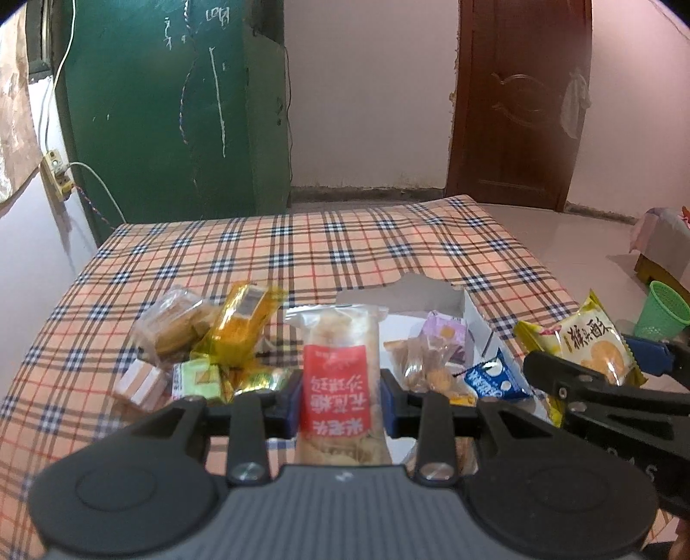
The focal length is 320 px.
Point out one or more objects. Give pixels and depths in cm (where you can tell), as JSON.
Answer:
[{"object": "purple pack", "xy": [444, 336]}, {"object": "blue pack", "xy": [492, 381], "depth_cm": 26.8}, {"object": "plaid table", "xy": [302, 246], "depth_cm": 52.5}, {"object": "red label", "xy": [339, 388], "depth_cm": 13.0}, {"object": "gold pack", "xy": [242, 323], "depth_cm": 29.8}, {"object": "clear cookie pack", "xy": [173, 323]}]

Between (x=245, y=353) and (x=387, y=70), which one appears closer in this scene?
(x=245, y=353)

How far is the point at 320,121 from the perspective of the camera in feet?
4.486

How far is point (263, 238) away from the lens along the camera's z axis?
54.7cm

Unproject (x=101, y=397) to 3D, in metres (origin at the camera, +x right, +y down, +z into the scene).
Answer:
(-0.278, 0.111, 0.279)

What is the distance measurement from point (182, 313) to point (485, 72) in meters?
1.730

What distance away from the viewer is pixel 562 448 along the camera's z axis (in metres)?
0.059

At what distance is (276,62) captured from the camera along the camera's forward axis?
895 millimetres

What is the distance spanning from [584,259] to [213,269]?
1.705 metres

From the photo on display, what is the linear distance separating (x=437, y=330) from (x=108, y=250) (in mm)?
635

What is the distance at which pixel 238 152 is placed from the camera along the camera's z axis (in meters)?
0.714

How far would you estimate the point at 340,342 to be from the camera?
14.6cm

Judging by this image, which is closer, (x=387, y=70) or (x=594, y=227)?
(x=387, y=70)

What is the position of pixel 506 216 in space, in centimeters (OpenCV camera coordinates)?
(92.0, -47.8, 161.6)

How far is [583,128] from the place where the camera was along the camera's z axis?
4.490ft

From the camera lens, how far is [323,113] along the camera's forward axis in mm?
1343

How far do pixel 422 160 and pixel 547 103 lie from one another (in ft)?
2.833

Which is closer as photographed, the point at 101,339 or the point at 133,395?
the point at 133,395
